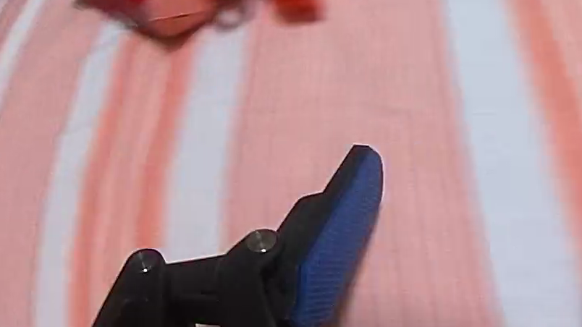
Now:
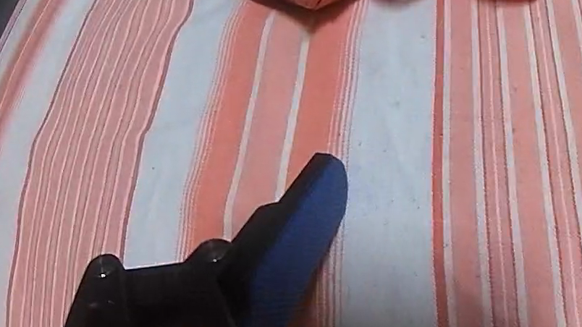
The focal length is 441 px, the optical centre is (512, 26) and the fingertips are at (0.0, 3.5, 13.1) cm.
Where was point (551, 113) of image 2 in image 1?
[317, 110]
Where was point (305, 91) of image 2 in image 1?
[160, 100]
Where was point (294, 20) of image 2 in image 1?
[158, 46]
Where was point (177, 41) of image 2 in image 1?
[82, 67]
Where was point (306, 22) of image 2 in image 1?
[166, 47]
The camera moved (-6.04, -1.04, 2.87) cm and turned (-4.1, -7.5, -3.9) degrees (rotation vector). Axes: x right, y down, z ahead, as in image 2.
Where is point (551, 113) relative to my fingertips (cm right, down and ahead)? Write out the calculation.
In image 1: (317, 110)
Lens distortion: too large to triangulate
Depth by eye ≈ 11.9 cm
Right of the camera = (x − centre x) × depth ÷ focal length = (551 − 512) × 11.9 ÷ 441 = 1.1 cm
Down from the camera = (y − centre y) × depth ÷ focal length = (113 − 26) × 11.9 ÷ 441 = 2.3 cm
Offset = (right, down, depth) − fingertips = (1.1, 2.3, 11.9) − (0.0, 3.5, 13.1) = (1.1, -1.2, -1.2) cm
If I closed now, would that point be between the fingertips? maybe
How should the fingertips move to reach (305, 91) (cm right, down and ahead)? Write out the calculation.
In image 1: (160, 100)
Lens distortion: too large to triangulate
Depth by eye ≈ 12.1 cm
Right of the camera ≈ -6.2 cm
Down from the camera ≈ 1.9 cm
Offset = (right, down, depth) − fingertips = (-6.2, 1.9, 12.1) − (0.0, 3.5, 13.1) = (-6.2, -1.6, -1.0) cm
If I closed now, would that point be between the fingertips? no
